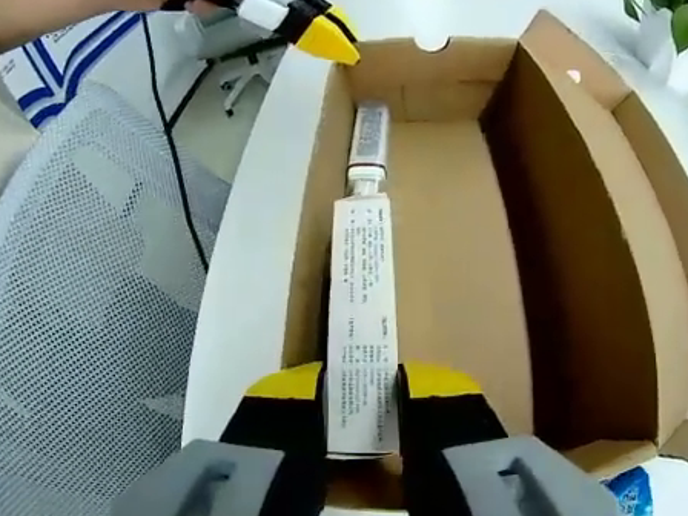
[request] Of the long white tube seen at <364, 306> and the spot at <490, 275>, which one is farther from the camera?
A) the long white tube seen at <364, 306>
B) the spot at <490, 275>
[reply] B
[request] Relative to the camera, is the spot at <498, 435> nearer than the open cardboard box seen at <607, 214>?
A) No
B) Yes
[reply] B
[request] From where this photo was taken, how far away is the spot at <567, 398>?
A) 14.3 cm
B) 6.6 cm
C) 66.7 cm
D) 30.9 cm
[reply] A
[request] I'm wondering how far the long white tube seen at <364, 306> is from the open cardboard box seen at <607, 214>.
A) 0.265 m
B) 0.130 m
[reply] B
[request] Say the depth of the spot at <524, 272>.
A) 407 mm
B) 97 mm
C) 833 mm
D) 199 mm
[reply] D
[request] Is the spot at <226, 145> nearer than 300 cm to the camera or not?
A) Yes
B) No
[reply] A
